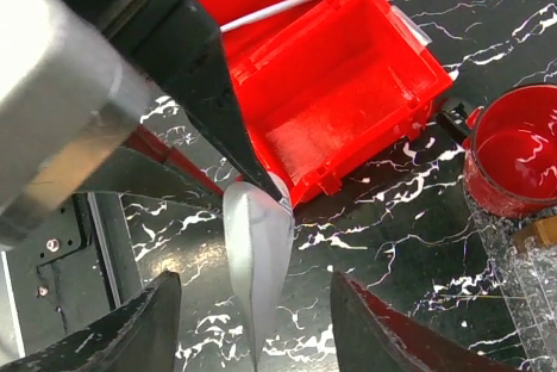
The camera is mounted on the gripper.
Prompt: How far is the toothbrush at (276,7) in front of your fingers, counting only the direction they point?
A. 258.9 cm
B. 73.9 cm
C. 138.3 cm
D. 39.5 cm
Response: D

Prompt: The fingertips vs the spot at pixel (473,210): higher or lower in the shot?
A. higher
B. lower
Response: B

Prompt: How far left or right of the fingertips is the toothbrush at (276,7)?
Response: 1.7 cm to the right

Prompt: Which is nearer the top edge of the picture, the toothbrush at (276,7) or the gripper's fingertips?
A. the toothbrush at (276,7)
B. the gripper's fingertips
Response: A

